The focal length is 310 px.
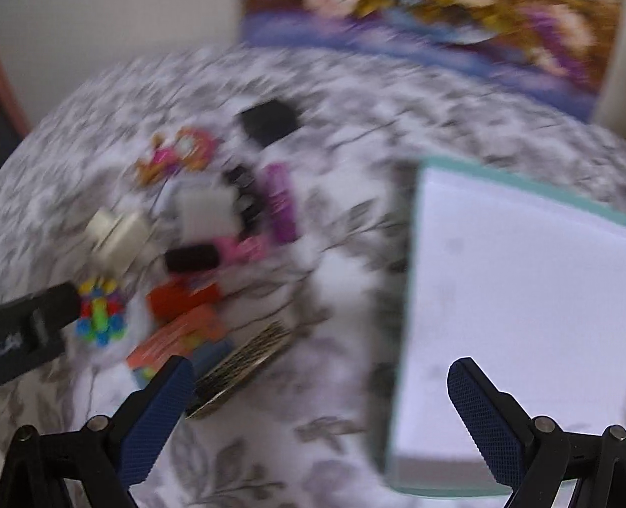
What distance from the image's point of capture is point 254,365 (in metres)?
0.159

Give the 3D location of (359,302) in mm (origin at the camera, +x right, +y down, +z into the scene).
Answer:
(30, 31, 195)

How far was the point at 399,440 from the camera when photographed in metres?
0.145

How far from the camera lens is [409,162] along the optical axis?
25.8 cm

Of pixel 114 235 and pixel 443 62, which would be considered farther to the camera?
pixel 443 62

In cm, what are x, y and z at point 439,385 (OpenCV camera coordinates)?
(7.5, 7.8, 16.0)

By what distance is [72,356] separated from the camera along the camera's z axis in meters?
0.182

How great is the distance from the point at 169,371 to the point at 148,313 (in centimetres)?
13.3

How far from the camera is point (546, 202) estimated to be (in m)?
0.213

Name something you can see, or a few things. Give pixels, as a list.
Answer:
- teal-rimmed tray (417,316)

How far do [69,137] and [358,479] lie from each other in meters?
0.595

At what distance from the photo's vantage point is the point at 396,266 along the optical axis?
8.14 inches

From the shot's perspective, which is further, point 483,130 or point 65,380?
point 483,130

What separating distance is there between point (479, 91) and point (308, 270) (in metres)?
0.353

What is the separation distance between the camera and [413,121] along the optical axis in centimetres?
29.1

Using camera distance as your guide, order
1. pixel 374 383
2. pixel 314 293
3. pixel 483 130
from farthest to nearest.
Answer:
pixel 483 130 > pixel 314 293 > pixel 374 383

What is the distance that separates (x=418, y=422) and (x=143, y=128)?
427 millimetres

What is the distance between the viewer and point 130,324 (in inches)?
7.68
